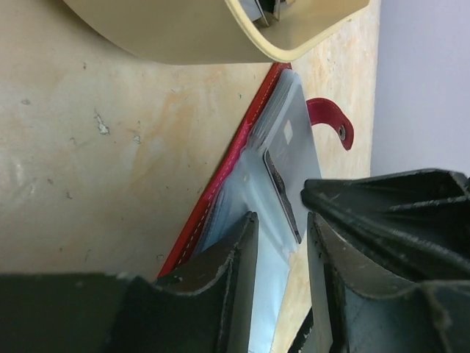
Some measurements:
Left or right: where is the tan dish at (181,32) relative to the jaws? left
